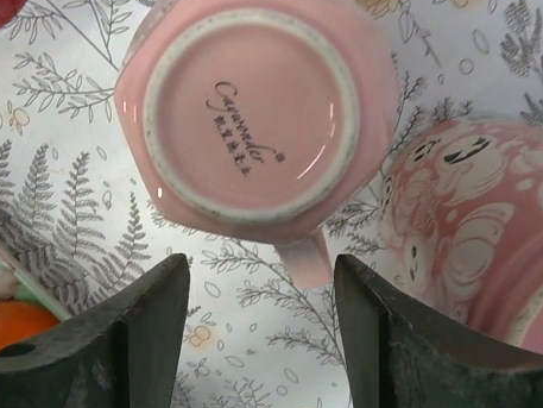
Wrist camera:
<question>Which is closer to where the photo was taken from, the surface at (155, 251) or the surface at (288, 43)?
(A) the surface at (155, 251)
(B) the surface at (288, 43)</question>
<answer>(B) the surface at (288, 43)</answer>
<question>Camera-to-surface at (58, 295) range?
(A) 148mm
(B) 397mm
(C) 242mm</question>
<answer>(C) 242mm</answer>
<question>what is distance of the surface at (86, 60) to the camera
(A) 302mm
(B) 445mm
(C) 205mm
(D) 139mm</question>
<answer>(C) 205mm</answer>
